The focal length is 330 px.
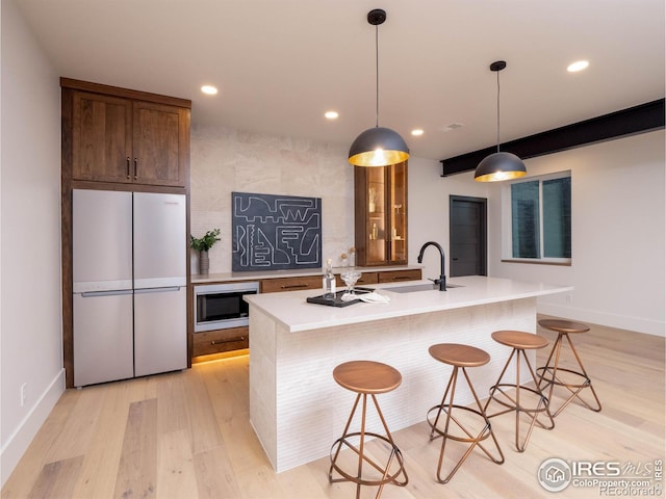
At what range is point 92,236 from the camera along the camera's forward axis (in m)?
2.78

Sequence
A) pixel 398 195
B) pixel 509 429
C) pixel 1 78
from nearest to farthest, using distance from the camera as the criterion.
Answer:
pixel 1 78, pixel 509 429, pixel 398 195

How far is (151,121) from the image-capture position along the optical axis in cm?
306

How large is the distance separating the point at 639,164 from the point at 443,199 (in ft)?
8.45

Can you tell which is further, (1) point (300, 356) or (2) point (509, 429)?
(2) point (509, 429)

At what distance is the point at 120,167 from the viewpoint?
291 centimetres

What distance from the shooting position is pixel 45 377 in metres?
2.34

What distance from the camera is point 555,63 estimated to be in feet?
8.59

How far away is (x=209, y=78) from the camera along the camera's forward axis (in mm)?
2816

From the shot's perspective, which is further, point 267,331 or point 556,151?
point 556,151

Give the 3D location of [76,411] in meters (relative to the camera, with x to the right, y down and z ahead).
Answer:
(-1.89, 1.19, 2.41)

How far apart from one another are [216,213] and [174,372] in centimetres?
183

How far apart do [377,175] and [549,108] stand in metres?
2.14

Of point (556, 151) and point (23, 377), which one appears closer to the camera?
point (23, 377)

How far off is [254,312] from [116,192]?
180 centimetres

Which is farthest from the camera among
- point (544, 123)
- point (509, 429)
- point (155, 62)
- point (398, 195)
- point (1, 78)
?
point (398, 195)

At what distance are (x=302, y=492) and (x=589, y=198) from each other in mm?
5374

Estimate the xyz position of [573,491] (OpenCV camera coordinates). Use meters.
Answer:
(1.22, 1.23, 1.66)

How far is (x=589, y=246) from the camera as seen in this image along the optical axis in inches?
188

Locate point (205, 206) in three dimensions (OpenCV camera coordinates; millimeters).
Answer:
(-1530, -518, 3932)

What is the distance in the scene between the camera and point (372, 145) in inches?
78.5

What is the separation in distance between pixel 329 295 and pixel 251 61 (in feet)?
6.39

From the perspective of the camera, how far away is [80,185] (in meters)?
2.78
